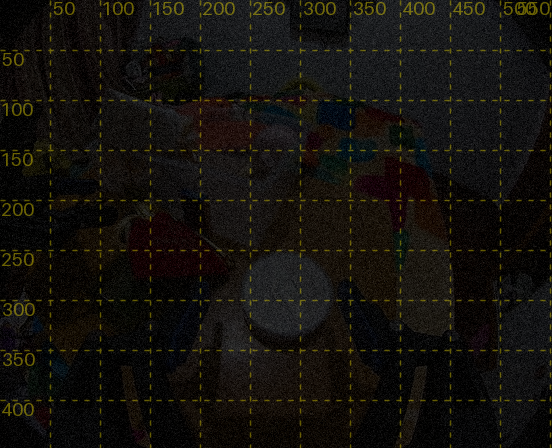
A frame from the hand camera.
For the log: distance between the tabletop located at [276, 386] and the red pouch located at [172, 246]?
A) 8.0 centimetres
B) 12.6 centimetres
B
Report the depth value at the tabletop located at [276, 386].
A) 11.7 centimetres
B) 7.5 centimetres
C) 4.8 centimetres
A
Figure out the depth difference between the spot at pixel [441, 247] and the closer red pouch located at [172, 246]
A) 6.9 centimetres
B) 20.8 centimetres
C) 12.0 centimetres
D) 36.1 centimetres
B
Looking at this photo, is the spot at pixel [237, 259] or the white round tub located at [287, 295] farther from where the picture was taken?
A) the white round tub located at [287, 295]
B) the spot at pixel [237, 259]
B
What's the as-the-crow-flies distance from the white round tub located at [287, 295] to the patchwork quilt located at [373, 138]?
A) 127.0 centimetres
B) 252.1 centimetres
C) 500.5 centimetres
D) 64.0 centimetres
D
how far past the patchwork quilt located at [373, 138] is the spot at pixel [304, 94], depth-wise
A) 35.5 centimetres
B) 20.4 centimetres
B
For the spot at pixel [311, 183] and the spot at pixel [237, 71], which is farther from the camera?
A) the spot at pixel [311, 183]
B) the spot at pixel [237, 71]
B
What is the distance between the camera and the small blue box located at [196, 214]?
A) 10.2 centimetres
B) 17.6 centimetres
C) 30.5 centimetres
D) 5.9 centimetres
B
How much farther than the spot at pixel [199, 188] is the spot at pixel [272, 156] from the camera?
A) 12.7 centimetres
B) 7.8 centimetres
B
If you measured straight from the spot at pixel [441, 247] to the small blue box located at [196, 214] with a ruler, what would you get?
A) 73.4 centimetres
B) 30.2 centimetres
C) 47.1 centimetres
C
